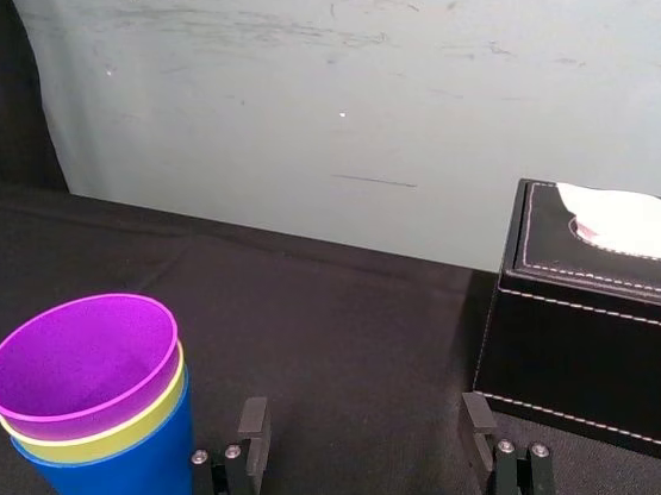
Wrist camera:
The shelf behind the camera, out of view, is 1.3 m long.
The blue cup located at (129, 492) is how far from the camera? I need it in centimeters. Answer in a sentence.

The camera is 16.6cm from the blue cup located at (129, 492).

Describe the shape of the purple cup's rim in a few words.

Round, seen as an oval

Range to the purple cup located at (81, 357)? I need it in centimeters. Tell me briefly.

Somewhere near 19.4cm.

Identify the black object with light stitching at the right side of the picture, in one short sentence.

It is a tissue box cover with a white tissue sticking out of the top.

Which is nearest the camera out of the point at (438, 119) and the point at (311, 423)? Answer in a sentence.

The nearer one is the point at (311, 423).

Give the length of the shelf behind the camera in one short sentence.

The shelf behind the camera is 1.3 m long.

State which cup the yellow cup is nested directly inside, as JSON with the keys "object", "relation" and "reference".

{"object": "yellow cup", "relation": "in", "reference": "blue cup"}

